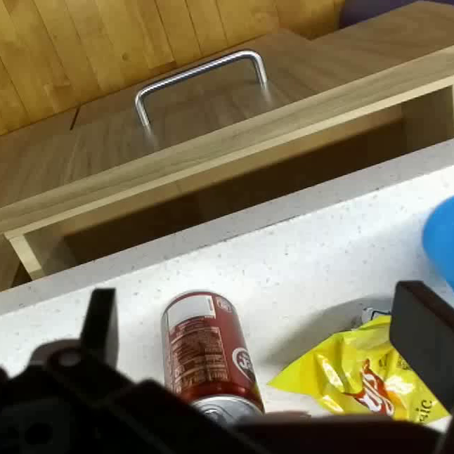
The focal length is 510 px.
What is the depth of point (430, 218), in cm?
34.6
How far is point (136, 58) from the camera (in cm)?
109.9
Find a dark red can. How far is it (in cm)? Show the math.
Location: (208, 370)
Edge pixels: (164, 369), (246, 347)
Span in pixels = sqrt((246 - 164)^2 + (369 - 347)^2) = 85 px
Actual span: about 5.3 cm
Depth = focal length * actual span / span in pixels = 510 * 5.3 / 85 = 31.8 cm
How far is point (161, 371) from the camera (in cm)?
40.4
